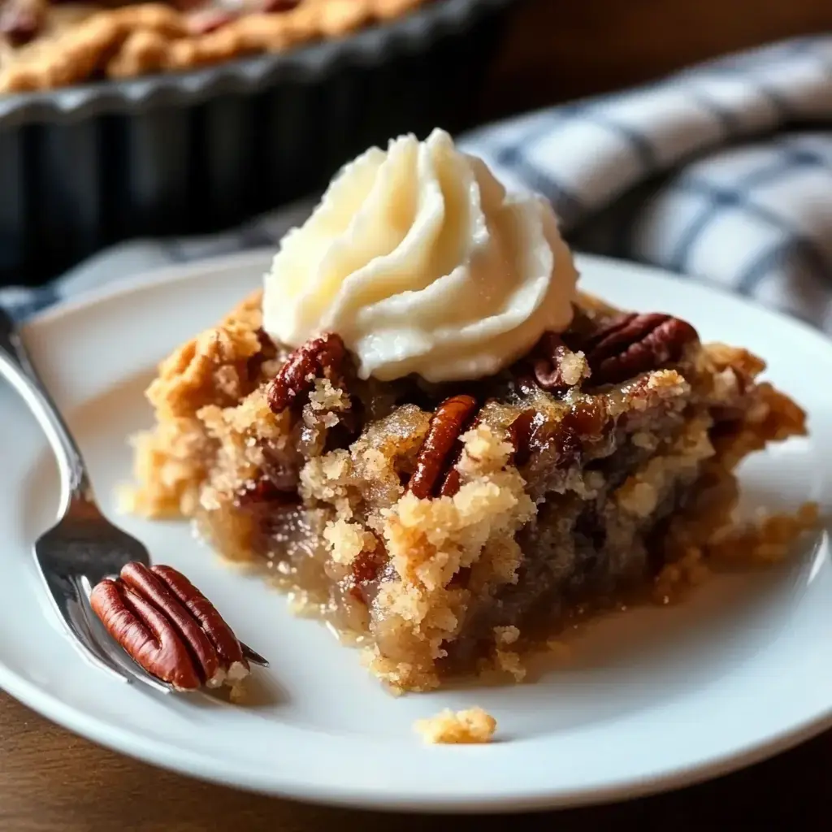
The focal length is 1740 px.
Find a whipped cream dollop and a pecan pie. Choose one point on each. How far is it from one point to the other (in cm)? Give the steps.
Whipped cream dollop: at (422, 267), depth ≈ 28.1 cm
Pecan pie: at (455, 424), depth ≈ 26.6 cm
Difference in the image plane ≈ 2.6 cm
Depth difference = 28.1 − 26.6 = 1.5 cm
Straight-line distance = √(difference in the image plane² + depth difference²) = √(2.6² + 1.5²) = 3.0 cm
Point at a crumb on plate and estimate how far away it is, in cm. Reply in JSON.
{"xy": [457, 727], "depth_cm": 24.6}
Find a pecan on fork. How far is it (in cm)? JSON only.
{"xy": [168, 627], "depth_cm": 25.3}
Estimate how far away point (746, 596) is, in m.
0.281
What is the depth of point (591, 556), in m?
0.281
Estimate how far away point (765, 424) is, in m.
0.293
